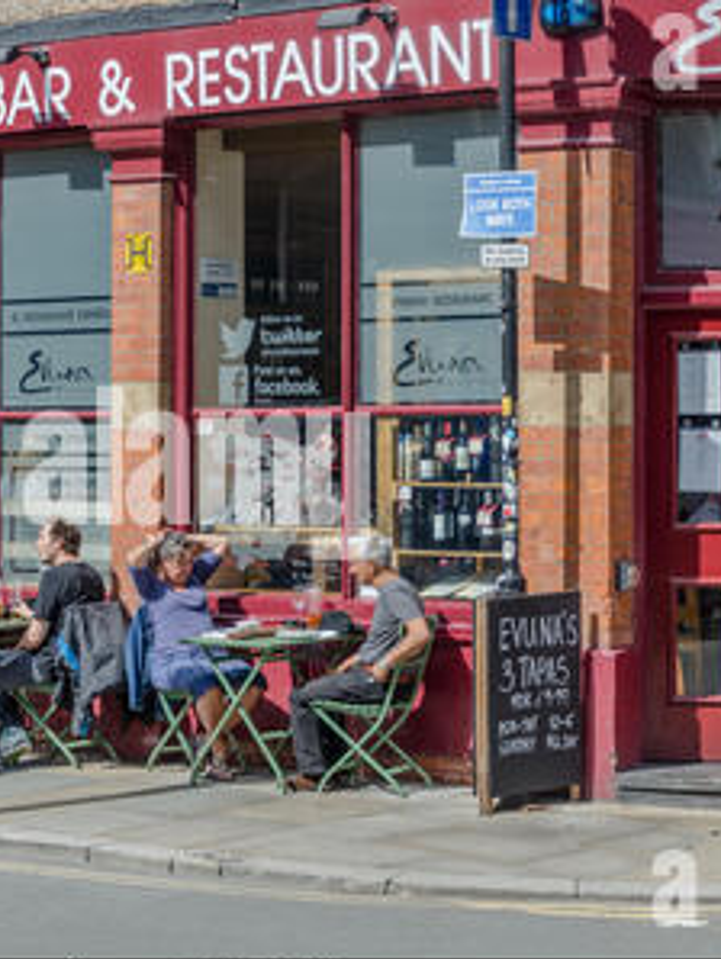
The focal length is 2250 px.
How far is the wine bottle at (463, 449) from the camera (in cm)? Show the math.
Opposite edges: (468, 418), (457, 480)
Real size ≈ 36.7 cm
Apparent size = √((468 − 457)² + (480 − 418)²) = 63 px
Depth = focal length × real size / apparent size = 2250 × 36.7 / 63 = 1310.7 cm
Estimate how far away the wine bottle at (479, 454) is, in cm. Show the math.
Opposite edges: (481, 421), (481, 480)
Real size ≈ 34.4 cm
Apparent size = 480 − 421 = 59 px
Depth = focal length × real size / apparent size = 2250 × 34.4 / 59 = 1311.9 cm
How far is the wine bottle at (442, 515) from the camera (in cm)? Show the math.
Opposite edges: (442, 492), (442, 544)
Real size ≈ 30.9 cm
Apparent size = 544 − 492 = 52 px
Depth = focal length × real size / apparent size = 2250 × 30.9 / 52 = 1337.0 cm
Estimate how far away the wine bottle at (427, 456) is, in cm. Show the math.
Opposite edges: (429, 424), (429, 481)
Real size ≈ 33.5 cm
Apparent size = 481 − 424 = 57 px
Depth = focal length × real size / apparent size = 2250 × 33.5 / 57 = 1322.4 cm
